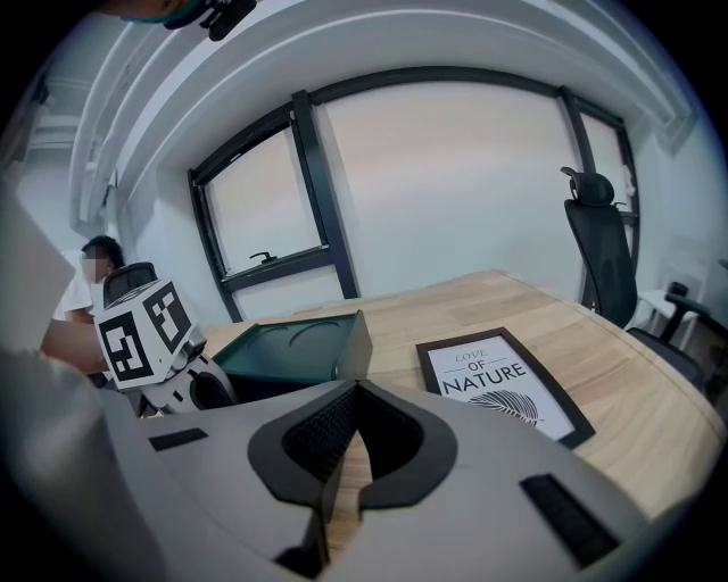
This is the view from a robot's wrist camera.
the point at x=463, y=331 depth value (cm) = 27.7
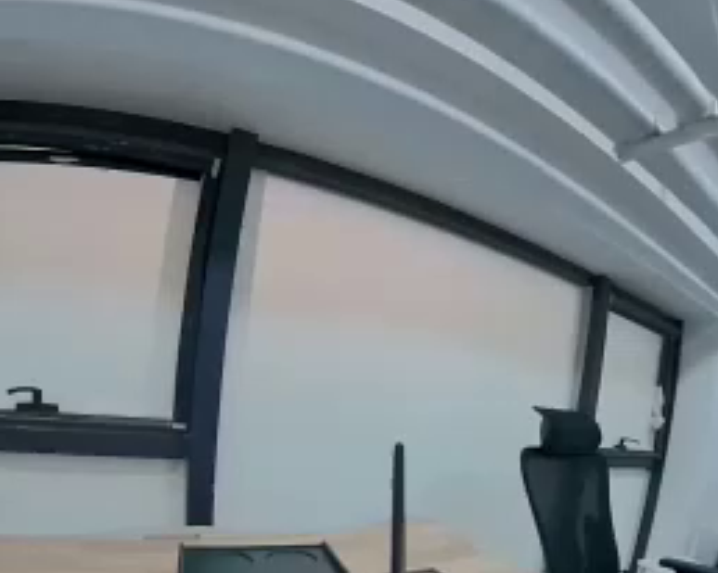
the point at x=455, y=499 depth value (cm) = 144.1
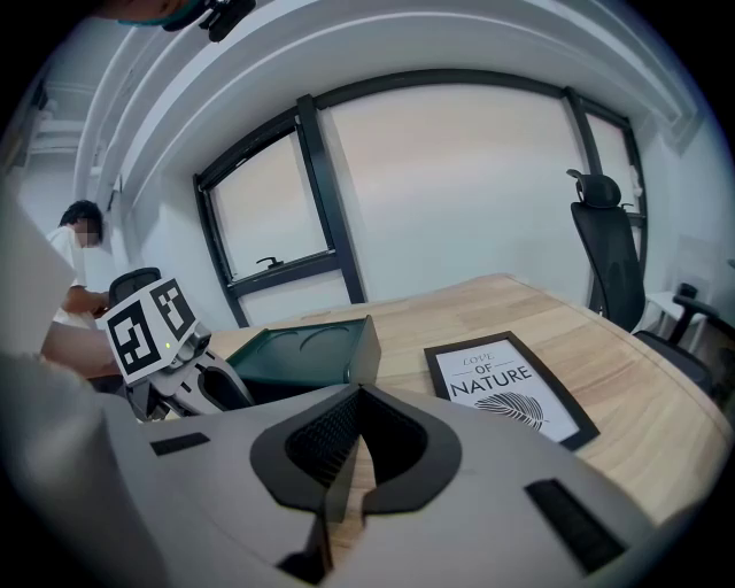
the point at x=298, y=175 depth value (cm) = 74.9
